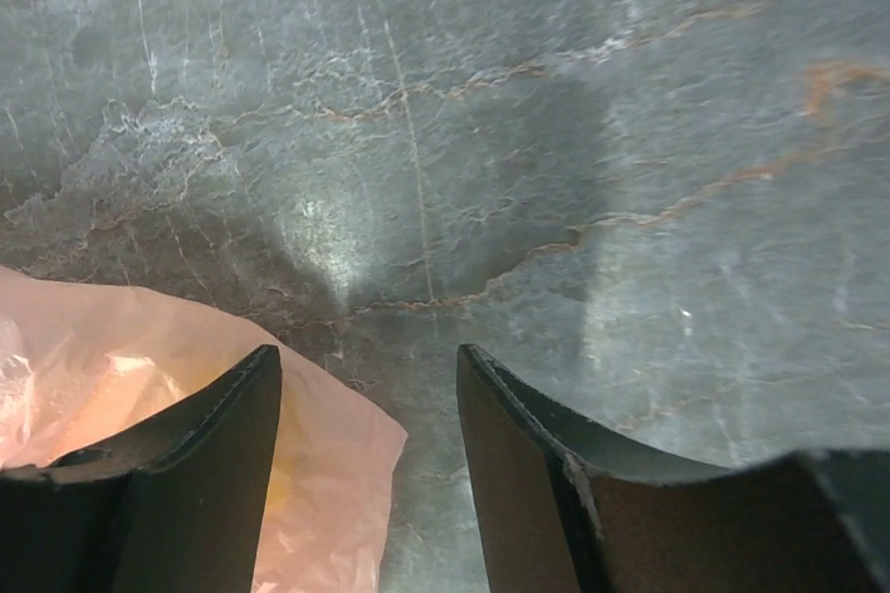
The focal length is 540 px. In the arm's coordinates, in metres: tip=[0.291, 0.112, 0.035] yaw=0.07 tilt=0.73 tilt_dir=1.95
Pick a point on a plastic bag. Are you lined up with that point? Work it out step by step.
Plastic bag: at (8, 366)
Going straight down, the gripper lands at: (391, 330)
Gap right in the picture ≈ -0.125 m
Gap up in the picture ≈ -0.013 m
Picture right, in the arm's axes = (cos(yaw), sin(yaw)) = (cos(0.07), sin(0.07)) = (0.998, 0.070)
Picture up, in the arm's axes = (-sin(yaw), cos(yaw)) = (-0.070, 0.998)
Move = gap right × picture right + gap up × picture up = -0.125 × (0.998, 0.070) + (-0.013) × (-0.070, 0.998) = (-0.124, -0.022) m
Goal = tip + move = (0.291, 0.112) + (-0.124, -0.022) = (0.167, 0.090) m
Distance to move = √((-0.124)² + (-0.022)²) = 0.126 m
Lined up (within 0.02 m)? 0.126 ≥ 0.02, so no
